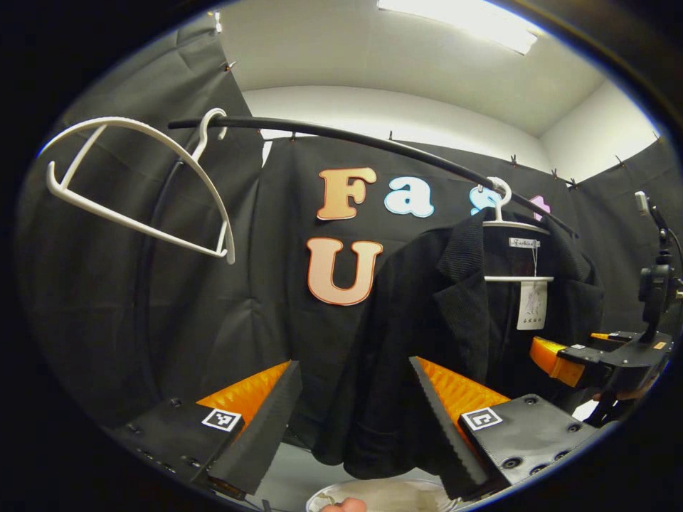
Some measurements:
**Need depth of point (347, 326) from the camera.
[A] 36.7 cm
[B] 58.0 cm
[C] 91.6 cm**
[C] 91.6 cm

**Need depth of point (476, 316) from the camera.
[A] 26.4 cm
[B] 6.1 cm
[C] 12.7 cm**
[A] 26.4 cm

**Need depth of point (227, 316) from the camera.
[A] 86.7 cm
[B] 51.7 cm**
[A] 86.7 cm

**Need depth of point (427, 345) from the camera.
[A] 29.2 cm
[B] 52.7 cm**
[A] 29.2 cm

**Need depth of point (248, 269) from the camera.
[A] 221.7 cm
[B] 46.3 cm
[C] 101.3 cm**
[C] 101.3 cm

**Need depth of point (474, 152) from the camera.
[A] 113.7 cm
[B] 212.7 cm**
[A] 113.7 cm

